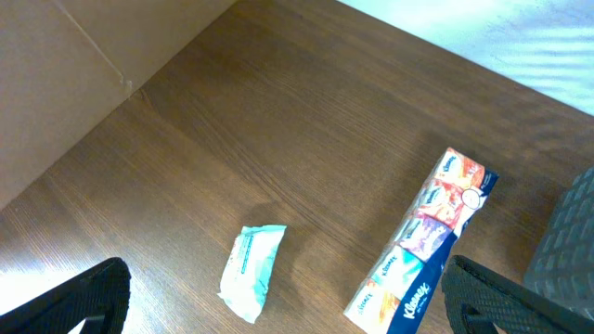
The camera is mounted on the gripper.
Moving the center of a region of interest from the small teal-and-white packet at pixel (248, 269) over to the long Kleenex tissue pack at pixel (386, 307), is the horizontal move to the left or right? right
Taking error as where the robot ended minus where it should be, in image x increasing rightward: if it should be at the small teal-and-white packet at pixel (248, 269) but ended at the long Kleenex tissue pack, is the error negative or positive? positive
